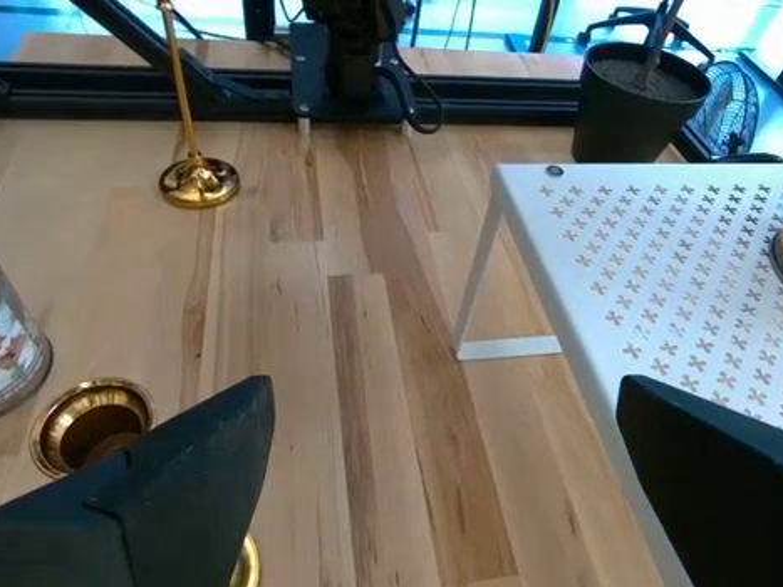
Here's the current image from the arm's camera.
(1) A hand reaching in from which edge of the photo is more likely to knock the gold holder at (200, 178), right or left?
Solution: left
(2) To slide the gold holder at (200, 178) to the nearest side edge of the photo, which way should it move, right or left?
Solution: left
